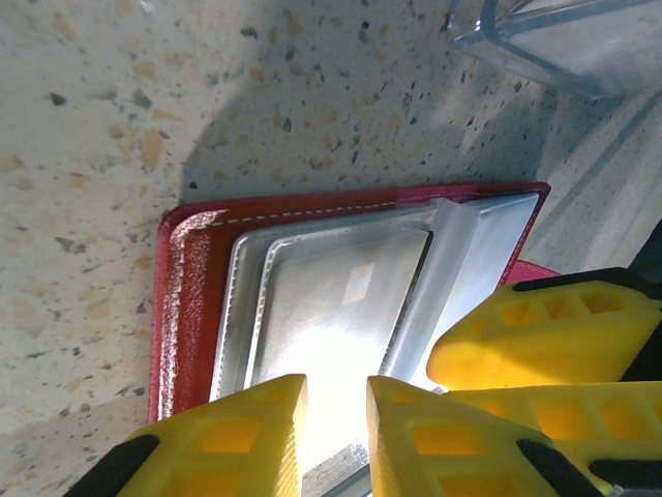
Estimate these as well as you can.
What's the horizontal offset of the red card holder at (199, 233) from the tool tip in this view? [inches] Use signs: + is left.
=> 0.9
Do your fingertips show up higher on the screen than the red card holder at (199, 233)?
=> no
